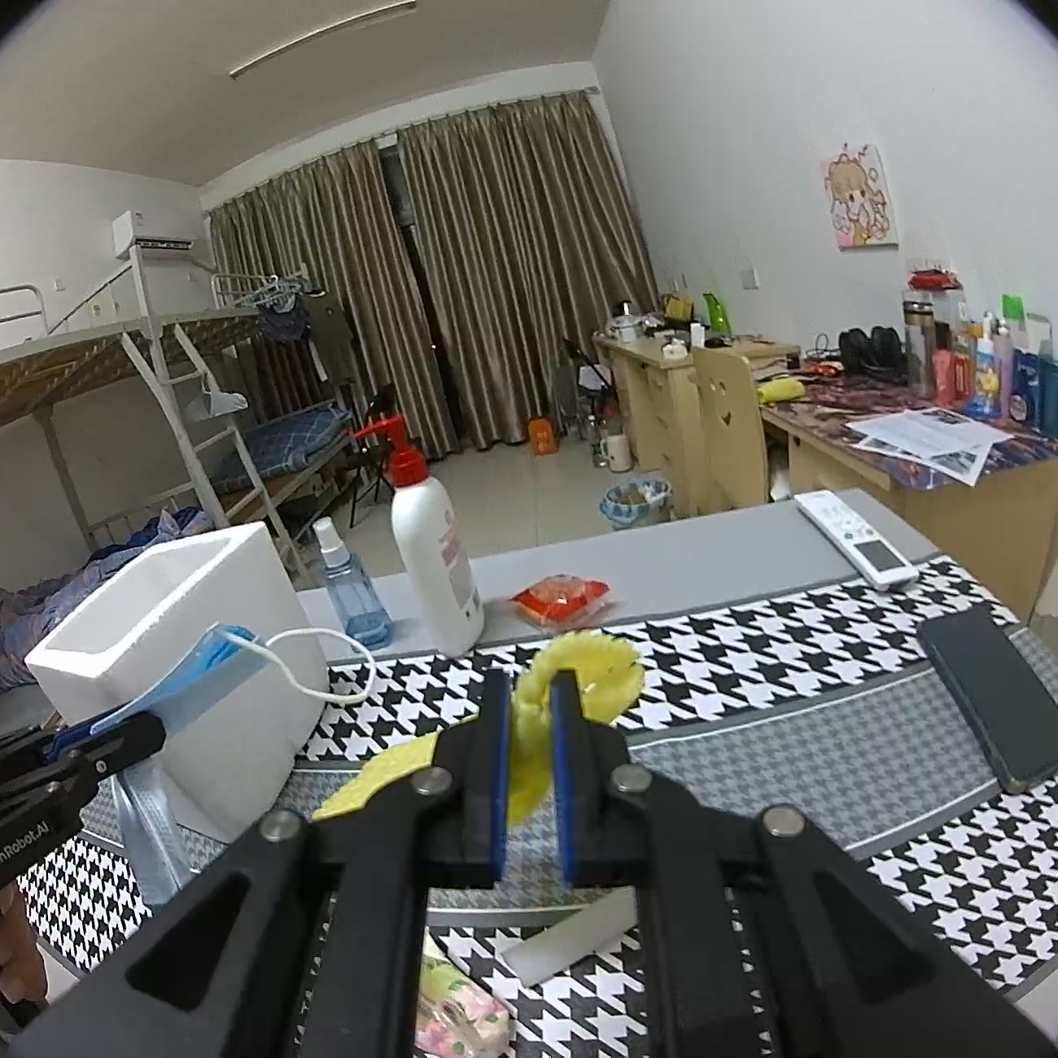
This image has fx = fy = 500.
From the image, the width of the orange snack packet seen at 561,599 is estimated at 2.7 inches.
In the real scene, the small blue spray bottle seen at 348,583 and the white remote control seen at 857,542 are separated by 18.2 inches, point to point.
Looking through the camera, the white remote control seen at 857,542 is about 15.2 inches away.
